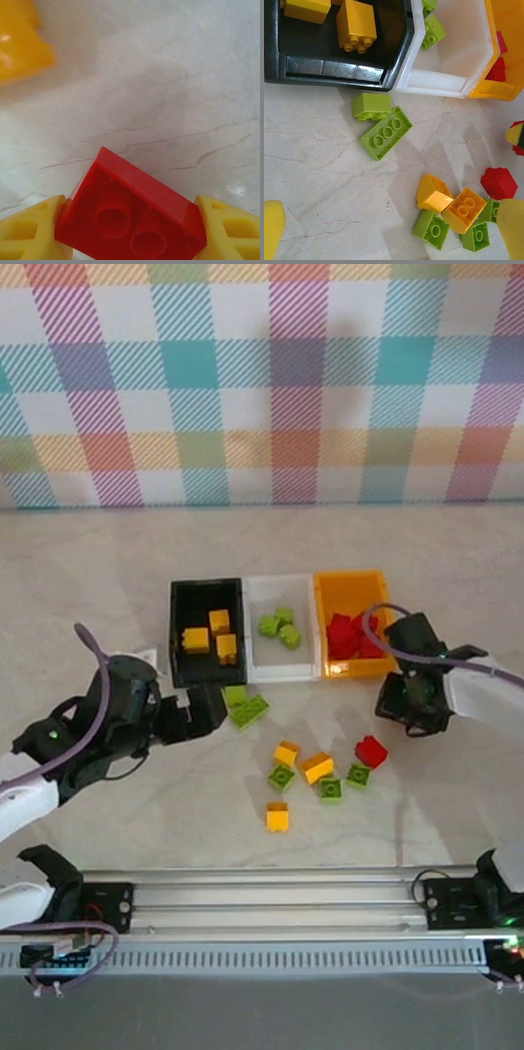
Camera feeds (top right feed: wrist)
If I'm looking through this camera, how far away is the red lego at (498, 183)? roughly 30 centimetres
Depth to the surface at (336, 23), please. roughly 24 centimetres
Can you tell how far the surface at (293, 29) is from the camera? roughly 21 centimetres
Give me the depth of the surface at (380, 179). roughly 24 centimetres
